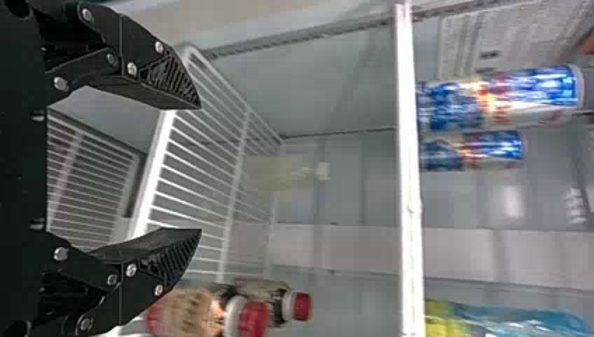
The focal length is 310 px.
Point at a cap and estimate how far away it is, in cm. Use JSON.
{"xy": [254, 315], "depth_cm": 30.6}
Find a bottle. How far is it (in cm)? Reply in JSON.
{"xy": [289, 304], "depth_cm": 43.4}
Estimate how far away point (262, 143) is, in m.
0.667
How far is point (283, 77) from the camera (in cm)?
48.2
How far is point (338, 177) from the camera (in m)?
0.646
